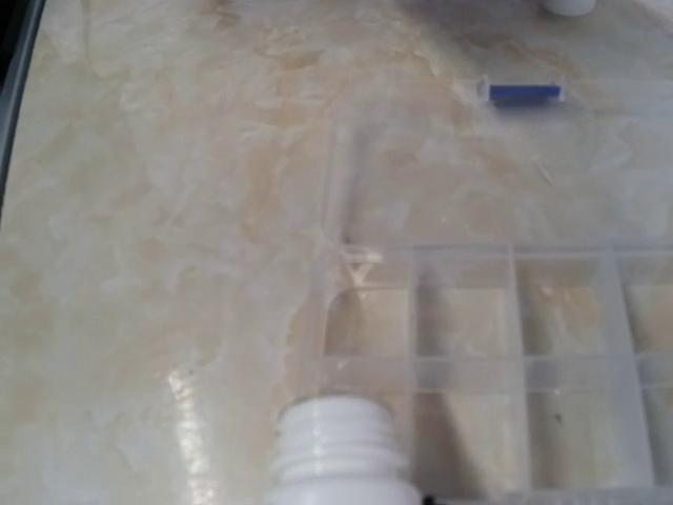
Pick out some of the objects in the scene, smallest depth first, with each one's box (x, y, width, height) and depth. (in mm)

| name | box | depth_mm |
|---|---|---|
| white plastic bottle | [265, 396, 157, 109] | 85 |
| clear plastic compartment box | [297, 0, 376, 505] | 147 |

